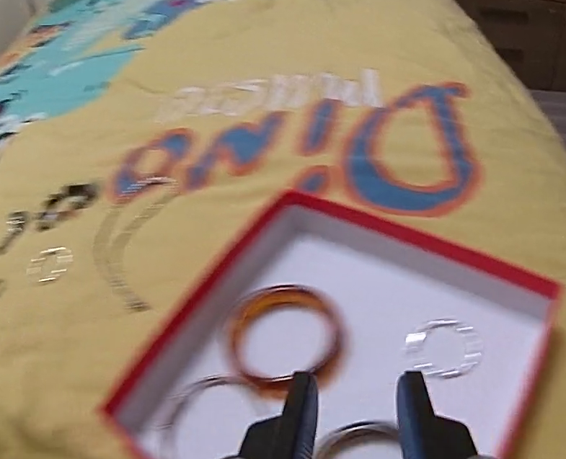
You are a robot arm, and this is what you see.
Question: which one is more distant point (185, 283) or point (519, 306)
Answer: point (185, 283)

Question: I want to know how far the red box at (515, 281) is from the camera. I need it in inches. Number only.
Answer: 9.5

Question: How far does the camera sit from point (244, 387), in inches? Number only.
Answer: 10.4

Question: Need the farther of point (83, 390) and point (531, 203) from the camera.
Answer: point (531, 203)

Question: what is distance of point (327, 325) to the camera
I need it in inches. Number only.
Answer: 11.1

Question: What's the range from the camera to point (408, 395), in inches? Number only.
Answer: 3.9

